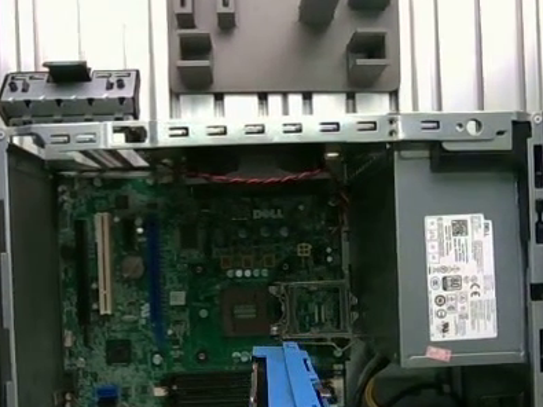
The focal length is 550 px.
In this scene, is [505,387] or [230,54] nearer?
[505,387]

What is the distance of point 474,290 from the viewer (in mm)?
335

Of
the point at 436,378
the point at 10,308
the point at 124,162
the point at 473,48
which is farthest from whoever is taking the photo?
the point at 473,48

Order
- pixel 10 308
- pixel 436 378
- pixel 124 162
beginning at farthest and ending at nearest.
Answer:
pixel 436 378 → pixel 124 162 → pixel 10 308

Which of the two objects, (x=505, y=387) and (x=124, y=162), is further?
(x=124, y=162)

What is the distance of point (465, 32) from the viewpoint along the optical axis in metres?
0.522

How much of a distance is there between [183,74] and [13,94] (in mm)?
154

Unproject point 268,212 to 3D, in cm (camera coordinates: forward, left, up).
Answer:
(47.4, 0.3, -0.9)

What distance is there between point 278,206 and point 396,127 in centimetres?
16.9

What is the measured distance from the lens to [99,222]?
45.1 cm

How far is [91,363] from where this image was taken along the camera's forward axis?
17.85 inches

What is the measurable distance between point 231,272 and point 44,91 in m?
0.201

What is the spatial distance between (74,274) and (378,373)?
28.0cm

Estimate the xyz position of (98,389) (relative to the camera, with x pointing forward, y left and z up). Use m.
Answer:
(0.445, 0.148, -0.158)

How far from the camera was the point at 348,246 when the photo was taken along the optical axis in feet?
1.573

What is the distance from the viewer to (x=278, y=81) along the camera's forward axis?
0.500 m

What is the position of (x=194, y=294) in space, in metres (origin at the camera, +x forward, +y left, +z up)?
(0.464, 0.067, -0.079)

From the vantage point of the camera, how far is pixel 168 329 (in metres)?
0.459

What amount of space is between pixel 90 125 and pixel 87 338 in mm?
211

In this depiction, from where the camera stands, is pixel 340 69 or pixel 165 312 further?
pixel 340 69

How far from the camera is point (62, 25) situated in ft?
1.646

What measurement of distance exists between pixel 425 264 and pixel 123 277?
25.6 centimetres

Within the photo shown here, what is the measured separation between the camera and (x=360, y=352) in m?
0.477
